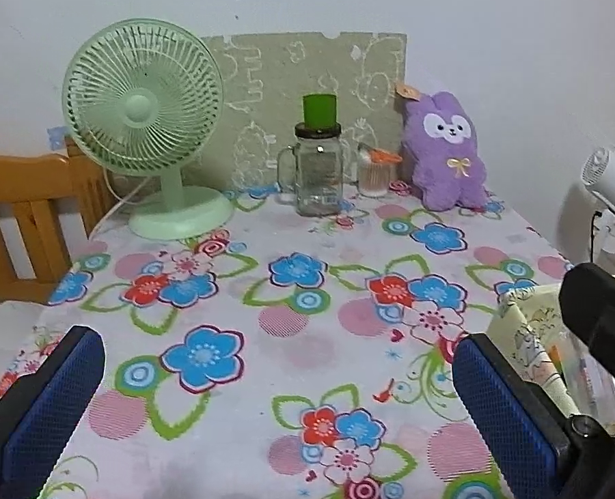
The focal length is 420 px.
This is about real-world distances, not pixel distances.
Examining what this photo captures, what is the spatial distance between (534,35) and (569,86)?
15.4 cm

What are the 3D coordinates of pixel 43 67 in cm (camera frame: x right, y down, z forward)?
(-48.7, -33.0, 61.2)

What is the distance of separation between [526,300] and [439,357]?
0.11 meters

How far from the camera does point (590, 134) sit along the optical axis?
817 mm

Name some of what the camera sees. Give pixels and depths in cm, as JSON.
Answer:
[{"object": "green desk fan", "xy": [152, 130], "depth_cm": 49.1}, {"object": "pale yellow fabric box", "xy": [525, 328], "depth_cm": 27.8}, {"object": "floral tablecloth", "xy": [244, 348], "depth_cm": 41.4}, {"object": "purple plush rabbit", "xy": [447, 160], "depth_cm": 66.6}, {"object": "green lid", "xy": [319, 111], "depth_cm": 60.6}, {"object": "small cup", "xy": [372, 174], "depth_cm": 71.9}]

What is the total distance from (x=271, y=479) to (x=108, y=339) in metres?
0.24

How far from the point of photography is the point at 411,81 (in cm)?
72.4

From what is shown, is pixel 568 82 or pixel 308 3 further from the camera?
pixel 568 82

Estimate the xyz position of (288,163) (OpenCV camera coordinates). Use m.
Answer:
(-0.035, -0.158, 0.764)

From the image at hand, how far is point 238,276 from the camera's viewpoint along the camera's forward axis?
527mm

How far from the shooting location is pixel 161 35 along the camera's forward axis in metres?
0.44

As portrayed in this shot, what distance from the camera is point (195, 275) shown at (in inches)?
20.95

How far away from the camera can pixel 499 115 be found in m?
0.77

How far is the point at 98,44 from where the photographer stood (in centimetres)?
42.6

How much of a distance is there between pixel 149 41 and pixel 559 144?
33.96 inches

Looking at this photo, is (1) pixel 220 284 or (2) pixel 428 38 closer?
(1) pixel 220 284

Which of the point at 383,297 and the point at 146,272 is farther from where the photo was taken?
the point at 146,272

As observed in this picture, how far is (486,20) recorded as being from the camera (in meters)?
0.68
